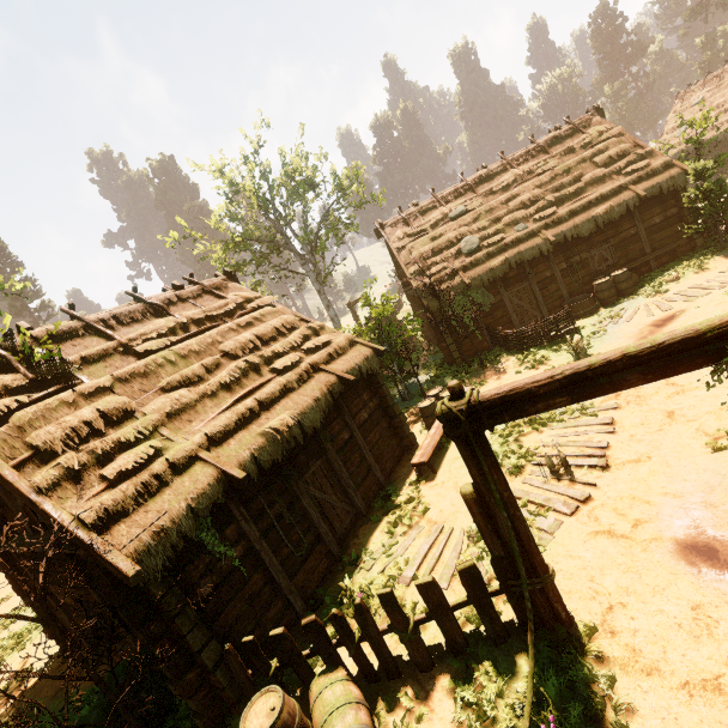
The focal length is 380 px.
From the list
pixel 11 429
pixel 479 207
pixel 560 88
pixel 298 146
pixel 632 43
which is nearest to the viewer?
pixel 11 429

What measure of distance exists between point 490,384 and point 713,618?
10.1 m

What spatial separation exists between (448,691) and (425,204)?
66.0 ft

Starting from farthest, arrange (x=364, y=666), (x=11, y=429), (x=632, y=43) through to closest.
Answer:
(x=632, y=43), (x=11, y=429), (x=364, y=666)

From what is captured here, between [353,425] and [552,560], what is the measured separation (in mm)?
5768

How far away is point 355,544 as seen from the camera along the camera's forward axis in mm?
9002

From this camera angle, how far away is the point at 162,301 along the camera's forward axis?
1130cm

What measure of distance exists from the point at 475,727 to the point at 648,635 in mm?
2409

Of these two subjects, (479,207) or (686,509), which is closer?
(686,509)

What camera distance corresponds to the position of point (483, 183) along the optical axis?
20.0 m

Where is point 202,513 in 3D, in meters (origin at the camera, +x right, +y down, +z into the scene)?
(-2.74, 2.54, 6.54)

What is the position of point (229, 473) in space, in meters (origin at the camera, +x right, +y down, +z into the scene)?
(-2.42, 1.97, 6.90)

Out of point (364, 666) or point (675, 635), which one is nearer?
point (675, 635)

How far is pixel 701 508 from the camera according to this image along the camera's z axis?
5980 mm

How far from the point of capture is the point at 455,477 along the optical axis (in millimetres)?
9622

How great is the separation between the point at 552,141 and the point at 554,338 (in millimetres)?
11780

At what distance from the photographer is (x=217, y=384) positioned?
885 centimetres

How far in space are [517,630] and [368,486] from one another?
5.45 meters

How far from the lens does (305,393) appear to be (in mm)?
9438

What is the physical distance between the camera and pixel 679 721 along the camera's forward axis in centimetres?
388

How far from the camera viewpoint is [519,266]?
1730cm

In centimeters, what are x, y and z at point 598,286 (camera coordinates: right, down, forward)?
(977, -322, 1591)
